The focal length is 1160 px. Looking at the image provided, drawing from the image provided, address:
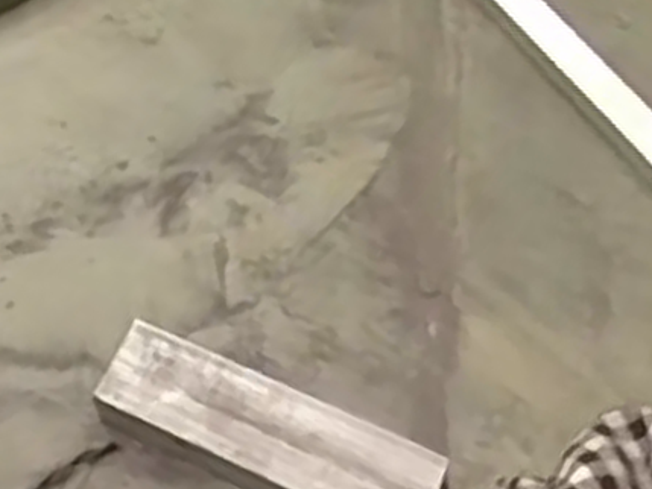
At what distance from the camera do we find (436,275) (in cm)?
155.9

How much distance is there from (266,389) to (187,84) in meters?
0.55

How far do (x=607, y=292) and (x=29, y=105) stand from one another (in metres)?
0.86

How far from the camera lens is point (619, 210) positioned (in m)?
1.63

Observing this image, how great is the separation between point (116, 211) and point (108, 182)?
0.259ft

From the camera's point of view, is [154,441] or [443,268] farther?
[443,268]

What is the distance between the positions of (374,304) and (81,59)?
0.59 meters

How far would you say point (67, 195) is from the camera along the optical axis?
1.65m

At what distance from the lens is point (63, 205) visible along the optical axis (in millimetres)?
1627

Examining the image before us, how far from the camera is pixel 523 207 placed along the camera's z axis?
1644mm

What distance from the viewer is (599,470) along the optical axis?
1.002ft

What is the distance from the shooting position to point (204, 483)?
1.41 m

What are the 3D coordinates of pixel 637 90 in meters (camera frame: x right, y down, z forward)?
(0.444, -0.221, 1.680)

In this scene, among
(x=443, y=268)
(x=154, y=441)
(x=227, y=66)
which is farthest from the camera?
(x=227, y=66)

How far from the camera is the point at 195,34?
5.918ft

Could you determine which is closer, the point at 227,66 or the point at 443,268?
the point at 443,268

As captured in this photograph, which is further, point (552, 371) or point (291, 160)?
point (291, 160)

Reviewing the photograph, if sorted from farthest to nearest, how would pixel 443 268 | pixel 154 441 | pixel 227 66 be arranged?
pixel 227 66
pixel 443 268
pixel 154 441

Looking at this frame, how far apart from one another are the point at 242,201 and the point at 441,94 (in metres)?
0.35

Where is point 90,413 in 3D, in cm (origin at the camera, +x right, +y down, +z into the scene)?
(-29.5, 21.3, 144.6)

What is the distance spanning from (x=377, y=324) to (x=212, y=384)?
251 millimetres

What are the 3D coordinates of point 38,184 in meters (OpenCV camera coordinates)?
(-0.414, -0.086, 1.641)

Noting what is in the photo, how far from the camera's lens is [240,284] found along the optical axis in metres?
1.57
